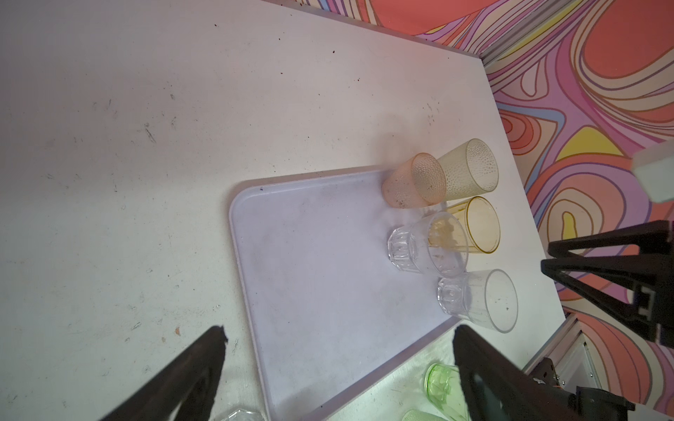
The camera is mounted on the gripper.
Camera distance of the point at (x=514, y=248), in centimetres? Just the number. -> 55.9
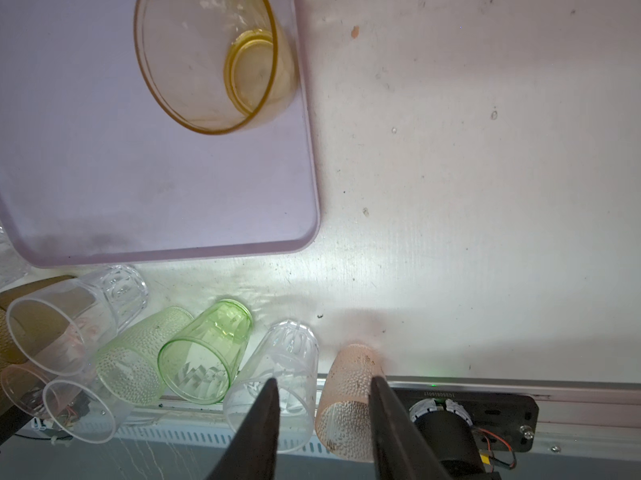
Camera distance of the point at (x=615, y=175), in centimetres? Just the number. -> 21.5
